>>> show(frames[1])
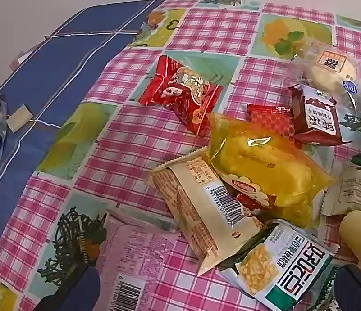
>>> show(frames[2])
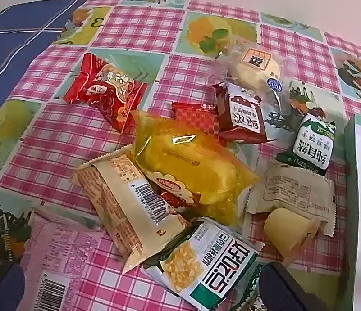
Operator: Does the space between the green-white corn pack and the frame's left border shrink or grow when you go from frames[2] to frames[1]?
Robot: grow
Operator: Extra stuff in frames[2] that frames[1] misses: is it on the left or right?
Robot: right
